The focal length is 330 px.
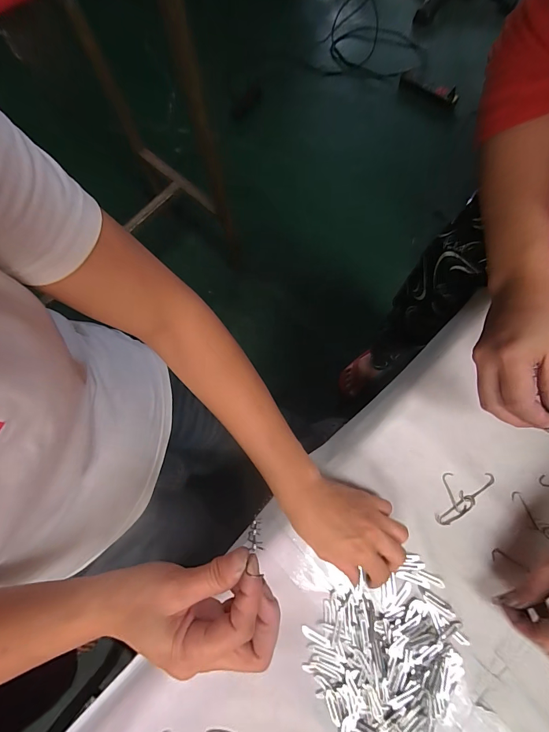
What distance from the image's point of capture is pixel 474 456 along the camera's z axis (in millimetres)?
374

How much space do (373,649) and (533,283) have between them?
0.371 m

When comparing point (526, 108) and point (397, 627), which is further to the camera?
point (397, 627)

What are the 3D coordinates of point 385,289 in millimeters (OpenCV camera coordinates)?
(483, -334, 1451)

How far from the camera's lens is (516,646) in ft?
1.094

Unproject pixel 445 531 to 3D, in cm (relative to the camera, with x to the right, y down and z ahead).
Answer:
(18.4, 17.8, 35.8)

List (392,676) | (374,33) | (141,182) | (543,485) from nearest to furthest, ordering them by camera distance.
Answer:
(392,676), (543,485), (141,182), (374,33)

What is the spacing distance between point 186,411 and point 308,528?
0.235 m

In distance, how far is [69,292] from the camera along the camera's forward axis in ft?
0.728

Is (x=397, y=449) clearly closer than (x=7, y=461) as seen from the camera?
No

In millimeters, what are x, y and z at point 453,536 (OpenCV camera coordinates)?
(192, 183, 357)

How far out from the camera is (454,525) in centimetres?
35.9

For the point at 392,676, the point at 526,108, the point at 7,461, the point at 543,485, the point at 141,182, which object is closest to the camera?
the point at 7,461

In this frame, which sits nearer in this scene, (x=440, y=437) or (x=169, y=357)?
(x=169, y=357)

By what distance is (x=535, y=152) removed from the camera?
0.925 feet

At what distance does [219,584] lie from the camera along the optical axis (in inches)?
8.63

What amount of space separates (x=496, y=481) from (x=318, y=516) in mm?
214

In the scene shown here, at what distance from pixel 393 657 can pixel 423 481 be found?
6.73 inches

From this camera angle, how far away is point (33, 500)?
0.240m

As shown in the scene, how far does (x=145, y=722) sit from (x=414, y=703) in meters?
0.260

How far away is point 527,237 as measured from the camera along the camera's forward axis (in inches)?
11.15

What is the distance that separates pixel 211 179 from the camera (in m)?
1.393

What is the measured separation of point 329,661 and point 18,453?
0.343m
